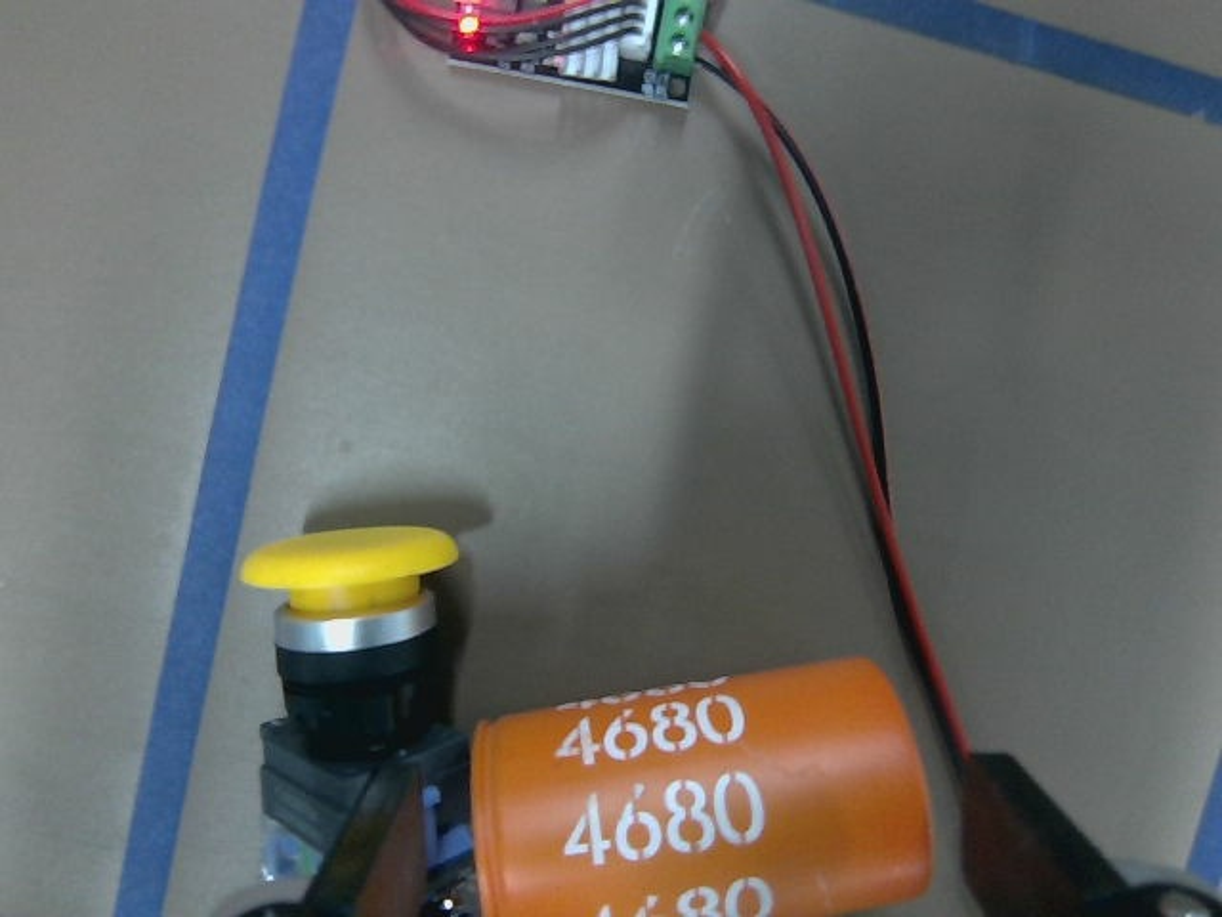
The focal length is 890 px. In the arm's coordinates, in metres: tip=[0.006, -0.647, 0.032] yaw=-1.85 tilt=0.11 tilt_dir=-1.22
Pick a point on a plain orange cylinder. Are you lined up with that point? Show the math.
Plain orange cylinder: pixel (766, 793)
Where the gripper would land: (684, 779)
Offset right in the image ≈ 0.014 m
Offset up in the image ≈ 0.000 m
Image right, in the arm's axes = (cos(yaw), sin(yaw)) = (cos(-1.85), sin(-1.85)) = (-0.276, -0.961)
Image up, in the arm's axes = (-sin(yaw), cos(yaw)) = (0.961, -0.276)
Move = offset right × image right + offset up × image up = 0.014 × (-0.276, -0.961) + 0.000 × (0.961, -0.276) = (-0.004, -0.013) m
Target = tip + move = (0.006, -0.647) + (-0.004, -0.013) = (0.002, -0.660) m
Length of the move = √((-0.004)² + (-0.013)²) = 0.014 m
Lined up (within 0.02 m)? 0.014 < 0.02, so yes
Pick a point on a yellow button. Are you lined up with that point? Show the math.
Yellow button: pixel (350, 572)
Where the gripper would land: (684, 779)
Offset right in the image ≈ -0.057 m
Offset up in the image ≈ 0.040 m
Image right, in the arm's axes = (cos(yaw), sin(yaw)) = (cos(-1.85), sin(-1.85)) = (-0.276, -0.961)
Image up, in the arm's axes = (-sin(yaw), cos(yaw)) = (0.961, -0.276)
Move = offset right × image right + offset up × image up = -0.057 × (-0.276, -0.961) + 0.040 × (0.961, -0.276) = (0.054, 0.044) m
Target = tip + move = (0.006, -0.647) + (0.054, 0.044) = (0.060, -0.603) m
Length of the move = √(0.054² + 0.044²) = 0.070 m
Lined up (within 0.02 m)? 0.070 ≥ 0.02, so no
